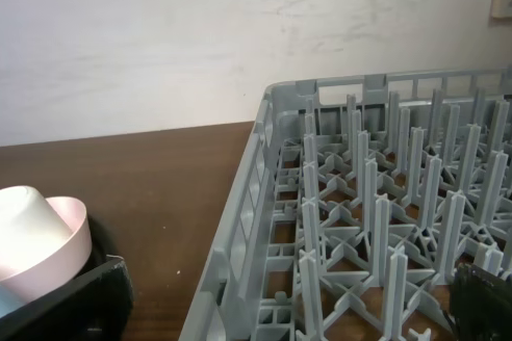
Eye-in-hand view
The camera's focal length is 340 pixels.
is the gripper right of the pinkish bowl seen at (x=30, y=284)? (Y/N)
Y
Would a 200 mm forward shift leave the gripper's fingertips beyond the pinkish bowl seen at (x=30, y=284)? (Y/N)
Y
Which way in the image should the gripper move, vertically, to back off from the pinkish bowl seen at (x=30, y=284)? Reply with up or down.
up
